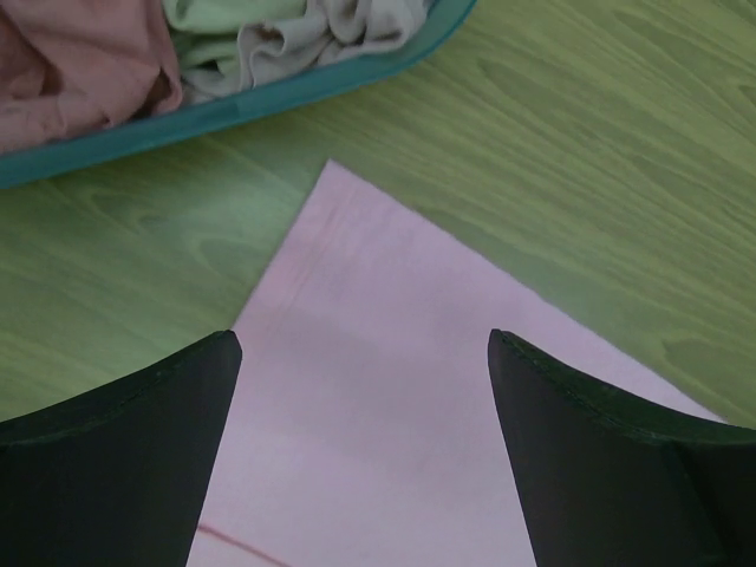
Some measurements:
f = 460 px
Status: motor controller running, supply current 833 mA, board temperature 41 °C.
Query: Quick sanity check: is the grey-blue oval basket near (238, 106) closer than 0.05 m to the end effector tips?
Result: No
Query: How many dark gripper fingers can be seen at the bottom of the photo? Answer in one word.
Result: Two
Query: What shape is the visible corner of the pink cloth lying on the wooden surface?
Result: Roughly a right angle
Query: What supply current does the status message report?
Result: The supply current is reported as 833 mA.
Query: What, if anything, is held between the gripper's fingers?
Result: Nothing appears to be held
